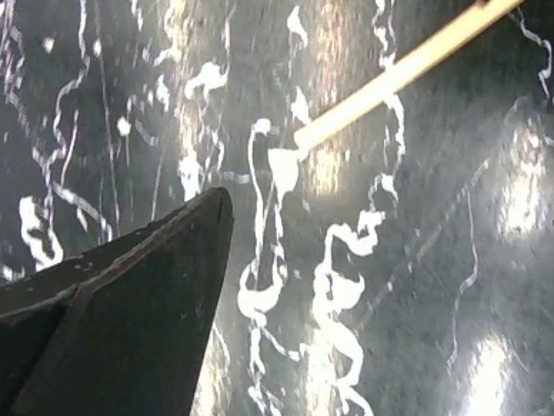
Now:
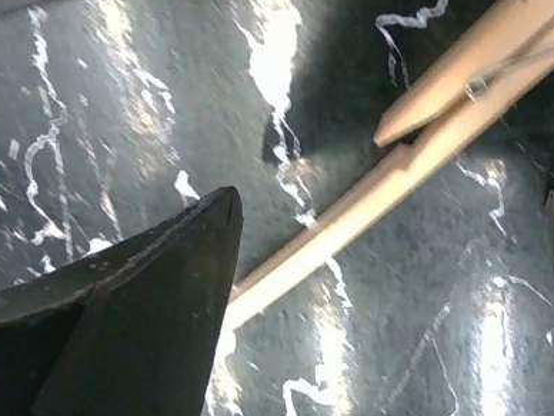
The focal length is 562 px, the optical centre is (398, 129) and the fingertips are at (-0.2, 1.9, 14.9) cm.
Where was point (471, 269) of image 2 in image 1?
[514, 127]
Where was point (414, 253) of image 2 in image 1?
[469, 105]
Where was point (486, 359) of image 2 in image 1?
[510, 221]
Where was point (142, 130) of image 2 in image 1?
out of view
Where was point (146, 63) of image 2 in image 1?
out of view
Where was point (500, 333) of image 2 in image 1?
[527, 195]
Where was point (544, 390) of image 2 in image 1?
out of view
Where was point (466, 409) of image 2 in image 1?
[482, 274]
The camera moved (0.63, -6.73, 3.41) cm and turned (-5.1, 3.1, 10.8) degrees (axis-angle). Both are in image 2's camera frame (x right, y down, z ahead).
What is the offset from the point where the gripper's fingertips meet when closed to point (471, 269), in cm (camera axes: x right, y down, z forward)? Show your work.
In image 1: (514, 127)
Lens distortion: small
With the camera's turn undone = (514, 127) rotated by (5.1, -3.1, -10.8) degrees = (476, 59)
Parallax in y = 59 - 269 = -210 px
Pixels from centre = 59 - 129 = -70 px
Depth = (focal length * move down - pixels from centre * move ahead) / parallax = (562 * (-6.73) - (-70) * 3.41) / (-210) = (-3782.26 - (-238.7)) / (-210) = -3543.56 / (-210) = 16.9 cm
Right of the camera = (x - centre x) * depth / focal length = (471 - 398) * 16.9 / 562 = 2.2 cm
Down from the camera = (y - centre y) * depth / focal length = (269 - 129) * 16.9 / 562 = 4.2 cm
From the fingertips = (right, down, depth) - fingertips = (2.2, 4.2, 16.9) - (-0.2, 1.9, 14.9) = (2.4, 2.3, 2.0) cm
Between the fingers? no
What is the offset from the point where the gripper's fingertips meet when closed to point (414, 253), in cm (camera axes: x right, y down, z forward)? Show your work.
In image 1: (469, 105)
Lens distortion: small
With the camera's turn undone = (469, 105) rotated by (5.1, -3.1, -10.8) degrees = (428, 45)
Parallax in y = 45 - 253 = -208 px
Pixels from centre = 45 - 129 = -84 px
Depth = (focal length * move down - pixels from centre * move ahead) / parallax = (562 * (-6.73) - (-84) * 3.41) / (-208) = (-3782.26 - (-286.44)) / (-208) = -3495.82 / (-208) = 16.8 cm
Right of the camera = (x - centre x) * depth / focal length = (414 - 398) * 16.8 / 562 = 0.5 cm
Down from the camera = (y - centre y) * depth / focal length = (253 - 129) * 16.8 / 562 = 3.7 cm
From the fingertips = (right, down, depth) - fingertips = (0.5, 3.7, 16.8) - (-0.2, 1.9, 14.9) = (0.7, 1.8, 1.9) cm
Between the fingers? no
